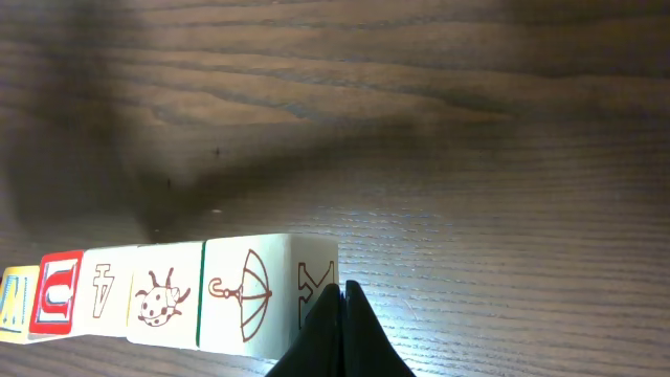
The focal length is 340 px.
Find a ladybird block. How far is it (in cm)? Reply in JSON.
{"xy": [165, 272], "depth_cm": 10.2}
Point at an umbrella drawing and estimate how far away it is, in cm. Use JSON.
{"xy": [252, 294], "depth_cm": 8.5}
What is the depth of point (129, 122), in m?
0.218
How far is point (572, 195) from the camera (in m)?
0.159
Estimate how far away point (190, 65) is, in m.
0.209
